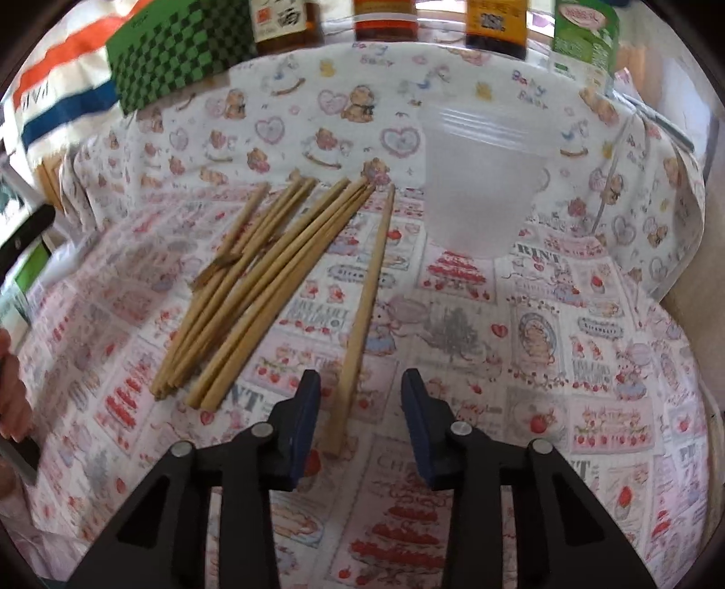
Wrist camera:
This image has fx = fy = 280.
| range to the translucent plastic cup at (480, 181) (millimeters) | 138 |
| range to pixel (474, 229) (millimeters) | 170 |
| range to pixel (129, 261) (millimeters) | 212 |
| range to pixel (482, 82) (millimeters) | 151 |
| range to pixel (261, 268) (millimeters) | 180 |
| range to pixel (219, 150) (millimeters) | 253 |
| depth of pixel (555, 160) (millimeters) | 180 |
